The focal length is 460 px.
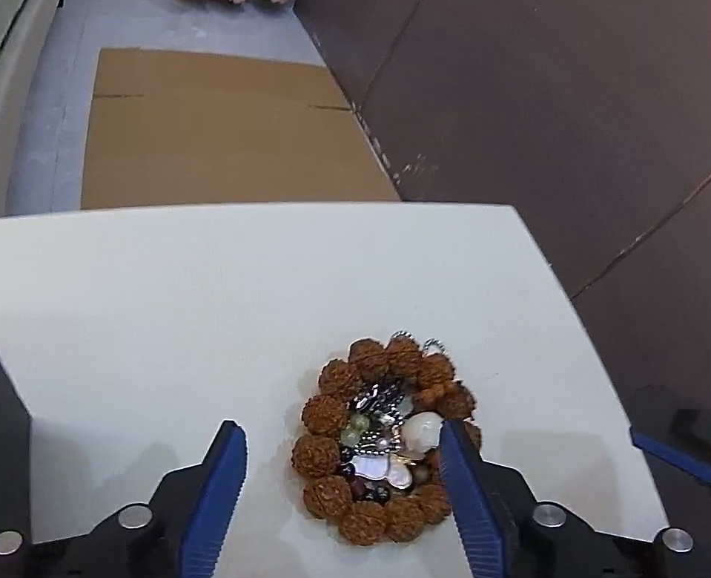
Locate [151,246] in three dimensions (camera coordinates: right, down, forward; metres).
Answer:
(-0.101, -0.022, 0.210)

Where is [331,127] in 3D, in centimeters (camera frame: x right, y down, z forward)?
(-6.1, -42.0, 113.8)

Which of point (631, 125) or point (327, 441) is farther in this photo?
point (631, 125)

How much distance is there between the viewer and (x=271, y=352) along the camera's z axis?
207mm

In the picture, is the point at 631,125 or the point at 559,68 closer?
the point at 631,125

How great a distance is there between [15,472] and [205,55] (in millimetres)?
1294

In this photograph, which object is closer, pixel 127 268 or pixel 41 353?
pixel 41 353

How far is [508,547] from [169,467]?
0.449 feet

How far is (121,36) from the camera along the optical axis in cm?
104.8

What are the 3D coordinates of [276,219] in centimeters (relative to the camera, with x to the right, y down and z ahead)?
(-4.4, -3.9, 25.3)

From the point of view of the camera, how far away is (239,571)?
14.6 centimetres

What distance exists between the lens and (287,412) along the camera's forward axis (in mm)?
193

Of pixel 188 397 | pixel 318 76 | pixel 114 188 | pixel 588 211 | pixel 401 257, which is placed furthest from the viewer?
pixel 318 76

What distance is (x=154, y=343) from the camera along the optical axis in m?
0.184

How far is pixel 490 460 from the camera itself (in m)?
0.222

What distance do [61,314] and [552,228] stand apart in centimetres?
73.6

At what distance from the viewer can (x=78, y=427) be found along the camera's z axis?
0.150 metres

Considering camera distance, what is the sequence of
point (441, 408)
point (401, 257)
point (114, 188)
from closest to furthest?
point (441, 408), point (401, 257), point (114, 188)

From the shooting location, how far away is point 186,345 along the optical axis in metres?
0.190

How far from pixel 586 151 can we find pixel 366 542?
0.698 m

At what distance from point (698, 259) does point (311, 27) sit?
1398mm

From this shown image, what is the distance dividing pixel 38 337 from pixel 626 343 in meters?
0.722

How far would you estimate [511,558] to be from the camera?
0.067m
